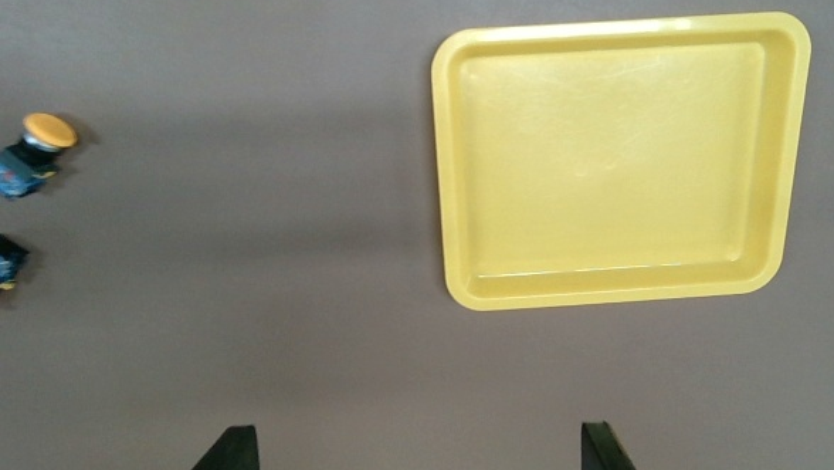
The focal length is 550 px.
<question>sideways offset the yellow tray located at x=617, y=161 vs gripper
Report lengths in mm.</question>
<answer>170 mm right</answer>
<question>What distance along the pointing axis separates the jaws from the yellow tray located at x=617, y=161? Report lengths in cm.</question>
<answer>38 cm</answer>
